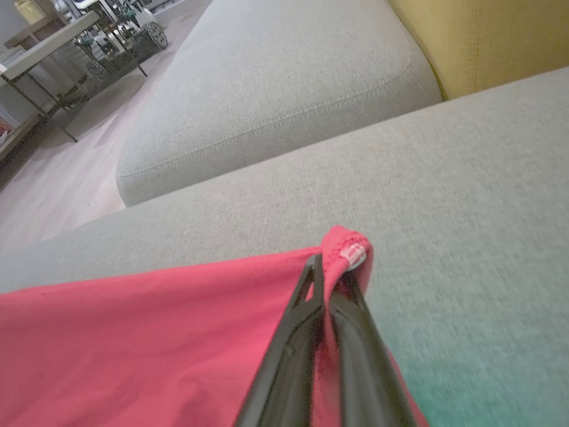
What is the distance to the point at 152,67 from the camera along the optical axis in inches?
95.44

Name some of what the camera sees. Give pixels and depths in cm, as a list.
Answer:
- long table [42,44]: 185.0 cm

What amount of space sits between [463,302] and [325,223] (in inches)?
3.82

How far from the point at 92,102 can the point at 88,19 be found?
0.686m

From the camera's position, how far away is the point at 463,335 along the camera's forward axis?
11.9 centimetres

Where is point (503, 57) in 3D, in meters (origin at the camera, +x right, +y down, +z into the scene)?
(0.257, -0.185, 0.323)

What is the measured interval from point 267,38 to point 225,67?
0.094m

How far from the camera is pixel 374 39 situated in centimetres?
43.2

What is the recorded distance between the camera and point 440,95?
393 mm

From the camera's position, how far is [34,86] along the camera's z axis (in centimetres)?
236.4

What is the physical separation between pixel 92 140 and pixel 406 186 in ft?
6.884

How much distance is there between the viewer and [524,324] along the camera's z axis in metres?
0.111

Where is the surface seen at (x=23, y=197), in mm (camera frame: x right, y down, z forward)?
(-1424, -82, 1749)

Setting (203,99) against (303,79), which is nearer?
(303,79)

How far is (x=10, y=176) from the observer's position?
83.89 inches

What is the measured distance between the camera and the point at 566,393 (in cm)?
9.1

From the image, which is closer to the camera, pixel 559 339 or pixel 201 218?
pixel 559 339
